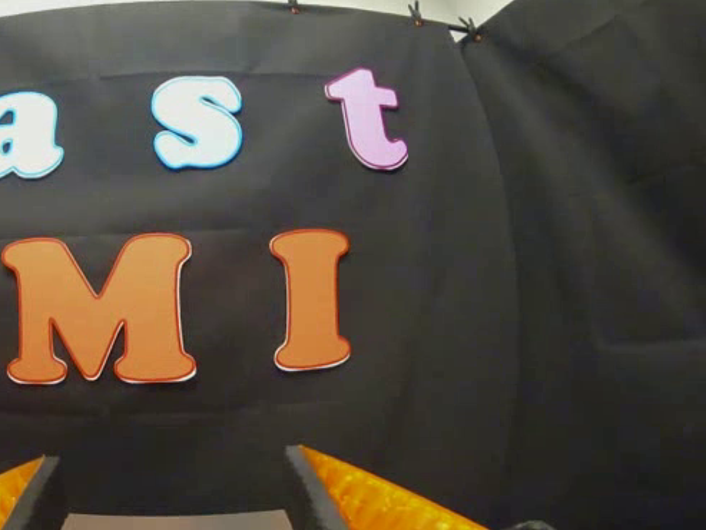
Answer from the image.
distance camera the spot at (358, 441)
Tell me briefly.
Answer:
92.8 cm, roughly.
the depth at the spot at (184, 251)? Tell me briefly.
Answer:
84.7 cm.
Between the spot at (128, 281) and the spot at (458, 317), which is at greater depth? Answer in a sentence.
Answer:
My answer is the spot at (458, 317).
I want to know how far the spot at (46, 453) is from the camera. Tell me briefly.
Answer:
About 68.2 cm.
what is distance of the spot at (305, 53) to the camera
Tell me briefly.
Answer:
107.9 cm, roughly.
In this image, is the spot at (12, 86) over 37 cm away from the camera?
Answer:
yes
